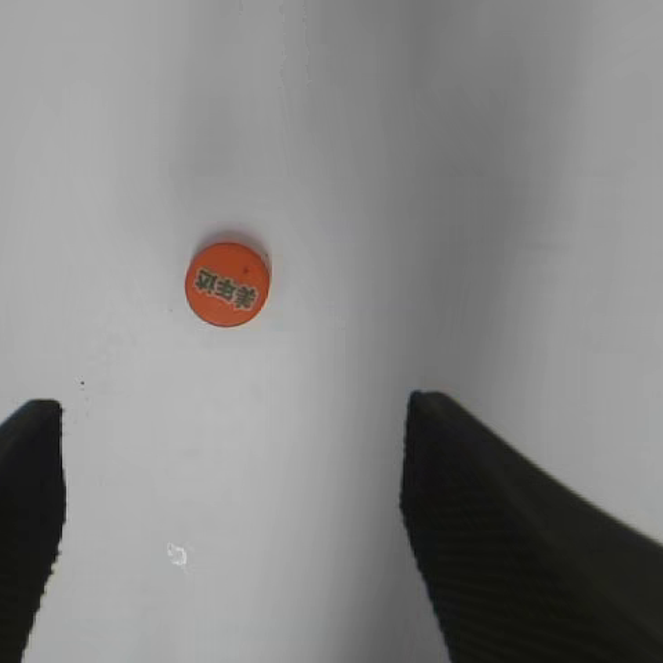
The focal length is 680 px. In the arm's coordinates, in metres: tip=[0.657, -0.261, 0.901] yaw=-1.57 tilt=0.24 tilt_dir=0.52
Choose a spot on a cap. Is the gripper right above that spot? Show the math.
Cap: pixel (229, 285)
Spot straight below the gripper: (268, 306)
Offset right in the picture ≈ -0.013 m
Offset up in the picture ≈ 0.009 m
Picture right, in the arm's axes = (cos(yaw), sin(yaw)) = (cos(-1.57), sin(-1.57)) = (0.001, -1.000)
Picture up, in the arm's axes = (-sin(yaw), cos(yaw)) = (1.000, 0.001)
Move = offset right × picture right + offset up × picture up = -0.013 × (0.001, -1.000) + 0.009 × (1.000, 0.001) = (0.009, 0.013) m
Goal = tip + move = (0.657, -0.261) + (0.009, 0.013) = (0.666, -0.248) m
Distance to move = √(0.009² + 0.013²) = 0.016 m
Lined up (within 0.02 m)? 0.016 < 0.02, so yes
